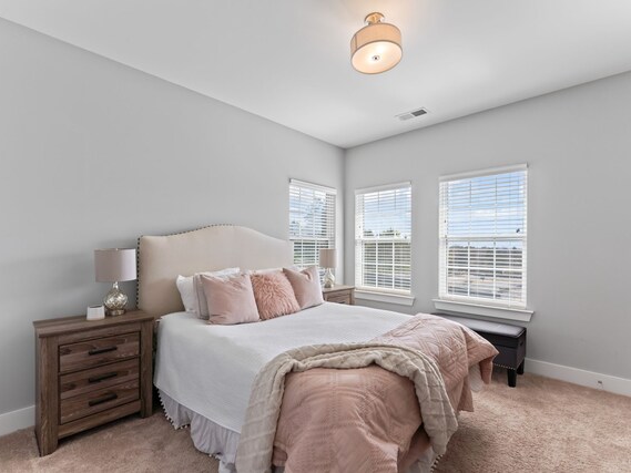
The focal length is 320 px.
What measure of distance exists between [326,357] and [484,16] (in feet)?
7.81

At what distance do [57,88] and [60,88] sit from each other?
20mm

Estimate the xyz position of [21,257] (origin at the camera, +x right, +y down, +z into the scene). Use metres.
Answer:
(-2.07, 0.15, 2.38)

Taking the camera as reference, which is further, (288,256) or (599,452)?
(288,256)

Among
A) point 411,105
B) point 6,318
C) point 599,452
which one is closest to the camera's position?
point 599,452

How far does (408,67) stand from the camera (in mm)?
2719

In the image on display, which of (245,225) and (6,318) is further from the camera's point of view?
(245,225)

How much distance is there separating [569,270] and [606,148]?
115 centimetres

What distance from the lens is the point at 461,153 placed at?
12.3 feet

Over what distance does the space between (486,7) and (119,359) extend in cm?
343

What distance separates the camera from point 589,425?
7.35 ft

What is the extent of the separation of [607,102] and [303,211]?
3.35 meters

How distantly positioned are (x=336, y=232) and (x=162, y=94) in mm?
2829

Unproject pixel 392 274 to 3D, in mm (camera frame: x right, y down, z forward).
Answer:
(1074, 527, 4464)

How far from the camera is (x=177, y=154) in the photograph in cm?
317

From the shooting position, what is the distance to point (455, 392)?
196cm

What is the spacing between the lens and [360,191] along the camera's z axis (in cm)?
478

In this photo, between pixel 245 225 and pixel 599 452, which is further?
pixel 245 225

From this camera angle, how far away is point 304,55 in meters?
2.60

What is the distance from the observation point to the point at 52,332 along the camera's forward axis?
2.08 meters

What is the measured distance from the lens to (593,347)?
2863 mm

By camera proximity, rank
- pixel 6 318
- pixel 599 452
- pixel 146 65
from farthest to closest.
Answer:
pixel 146 65, pixel 6 318, pixel 599 452

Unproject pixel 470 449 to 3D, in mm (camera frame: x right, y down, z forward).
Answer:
(986, 1349, 2006)
